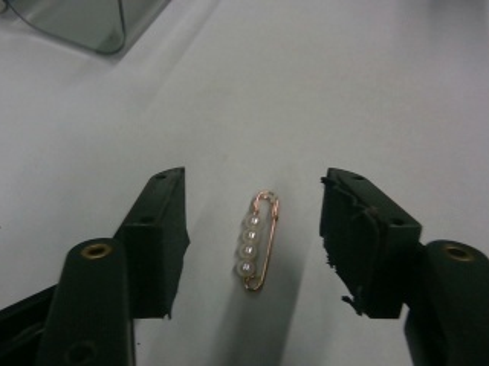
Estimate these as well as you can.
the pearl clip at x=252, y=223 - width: 1.2 centimetres.
